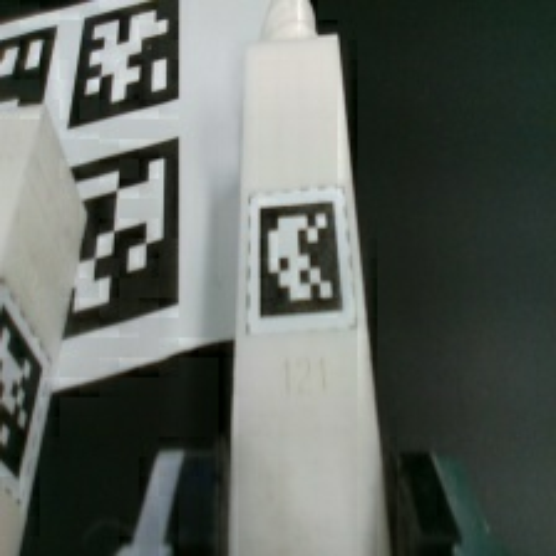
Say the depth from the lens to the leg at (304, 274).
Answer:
approx. 9.9 centimetres
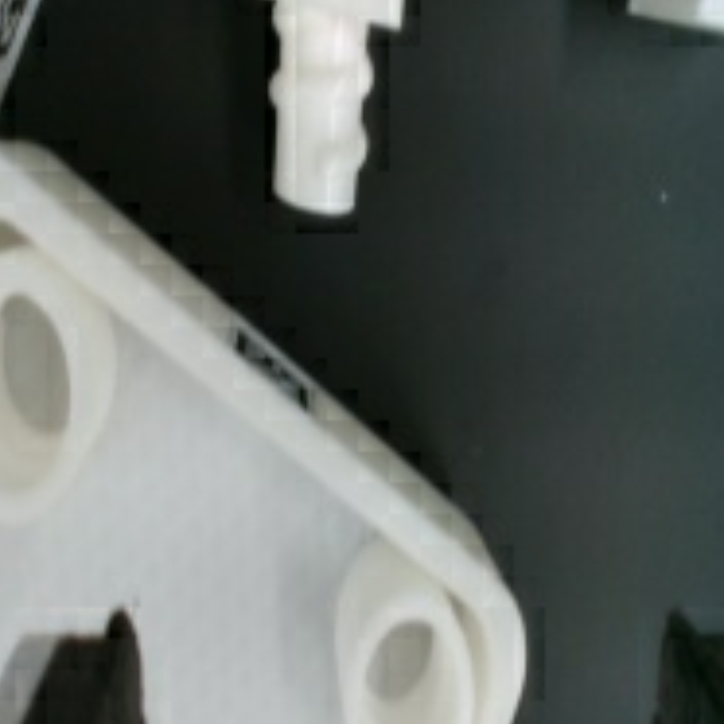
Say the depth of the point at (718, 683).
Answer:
approx. 7.5 centimetres
